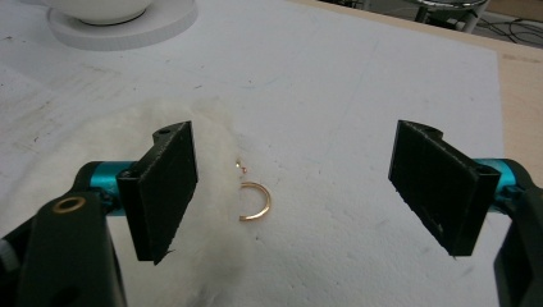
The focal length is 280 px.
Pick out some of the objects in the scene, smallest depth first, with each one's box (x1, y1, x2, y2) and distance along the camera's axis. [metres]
gold ring: [239, 182, 272, 221], 0.185 m
white round base: [47, 0, 197, 51], 0.313 m

